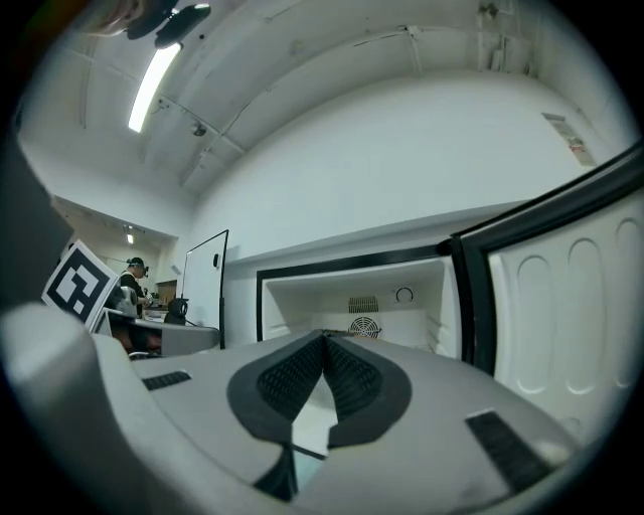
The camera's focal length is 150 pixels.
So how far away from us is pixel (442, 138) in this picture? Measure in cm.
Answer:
61.3
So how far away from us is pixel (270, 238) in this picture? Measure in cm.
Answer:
107.3
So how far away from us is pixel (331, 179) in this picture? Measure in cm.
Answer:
91.5
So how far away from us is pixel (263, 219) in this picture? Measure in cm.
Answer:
116.5
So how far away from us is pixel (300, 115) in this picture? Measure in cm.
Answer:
135.5
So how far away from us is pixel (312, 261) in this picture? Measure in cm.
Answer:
100.6
